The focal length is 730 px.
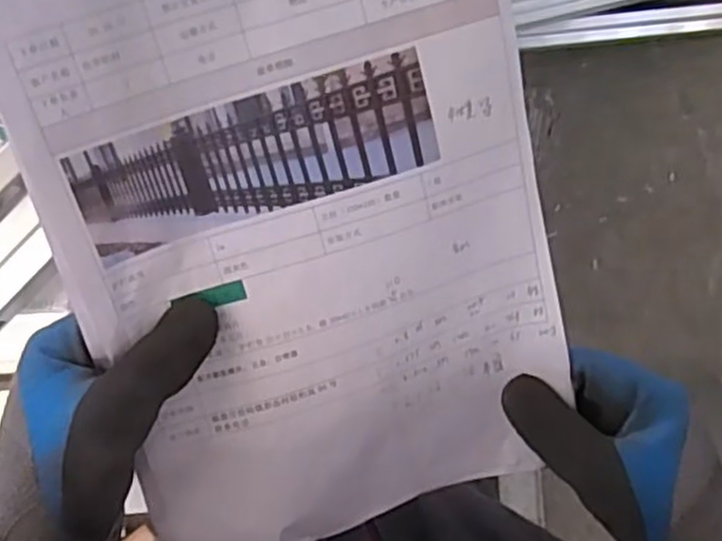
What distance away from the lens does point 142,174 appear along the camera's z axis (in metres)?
0.29

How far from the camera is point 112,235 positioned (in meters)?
0.29

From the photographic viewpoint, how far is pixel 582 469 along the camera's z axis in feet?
1.17

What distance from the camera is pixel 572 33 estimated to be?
1426 mm

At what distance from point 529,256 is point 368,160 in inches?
3.71

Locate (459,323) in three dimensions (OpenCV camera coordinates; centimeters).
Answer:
(4.5, 2.5, 35.2)

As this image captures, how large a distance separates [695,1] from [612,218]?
1.538 feet

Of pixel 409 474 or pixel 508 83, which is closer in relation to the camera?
pixel 508 83

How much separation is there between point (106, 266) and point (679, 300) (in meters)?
1.32

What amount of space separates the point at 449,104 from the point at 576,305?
118.9 cm

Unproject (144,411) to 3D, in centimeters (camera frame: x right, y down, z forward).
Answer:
(-9.0, 5.8, 29.4)

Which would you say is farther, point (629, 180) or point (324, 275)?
point (629, 180)

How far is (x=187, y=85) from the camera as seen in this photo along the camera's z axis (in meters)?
0.29

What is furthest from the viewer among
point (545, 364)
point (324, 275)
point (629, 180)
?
point (629, 180)

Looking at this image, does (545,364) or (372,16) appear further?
(545,364)

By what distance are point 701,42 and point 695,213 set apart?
0.35 meters

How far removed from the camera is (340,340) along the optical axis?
32.9cm

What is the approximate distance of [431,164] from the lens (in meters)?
0.32

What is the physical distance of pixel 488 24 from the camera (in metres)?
0.31

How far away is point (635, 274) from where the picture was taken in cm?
141.6

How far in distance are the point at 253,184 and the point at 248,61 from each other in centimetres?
5.1

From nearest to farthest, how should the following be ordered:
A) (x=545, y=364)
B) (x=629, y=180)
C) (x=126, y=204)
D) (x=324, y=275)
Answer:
1. (x=126, y=204)
2. (x=324, y=275)
3. (x=545, y=364)
4. (x=629, y=180)

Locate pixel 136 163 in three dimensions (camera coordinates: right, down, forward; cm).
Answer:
(-9.2, -4.4, 28.9)
